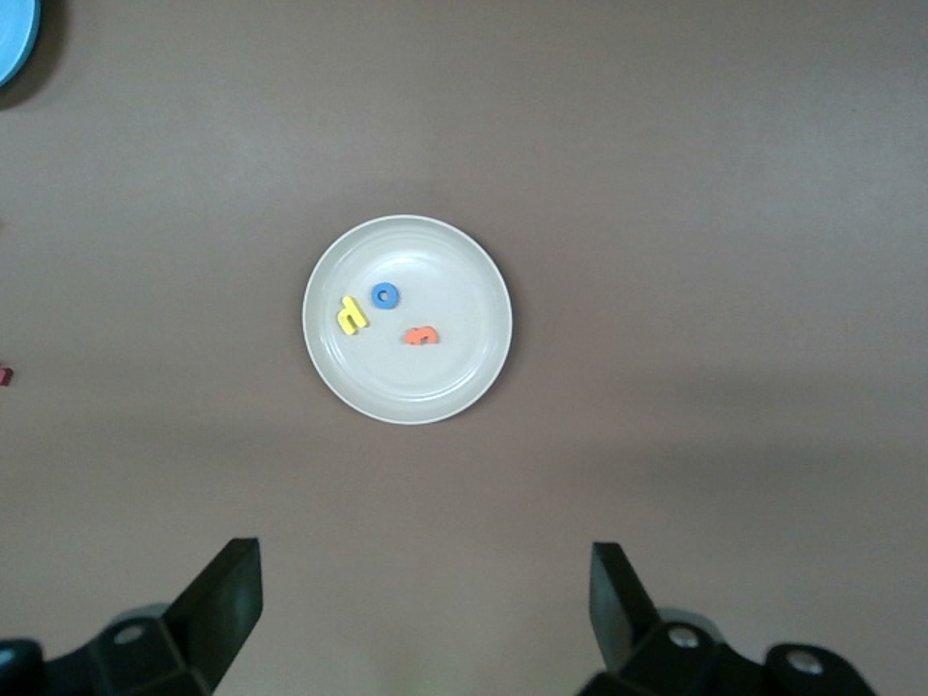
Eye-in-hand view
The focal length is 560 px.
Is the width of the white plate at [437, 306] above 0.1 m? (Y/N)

Y.

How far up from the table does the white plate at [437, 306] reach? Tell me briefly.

I'd say 0.02 m.

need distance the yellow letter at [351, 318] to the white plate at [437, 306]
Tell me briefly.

Roughly 0.08 m in a straight line.

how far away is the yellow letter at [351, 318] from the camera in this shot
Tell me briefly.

Somewhere near 0.55 m.

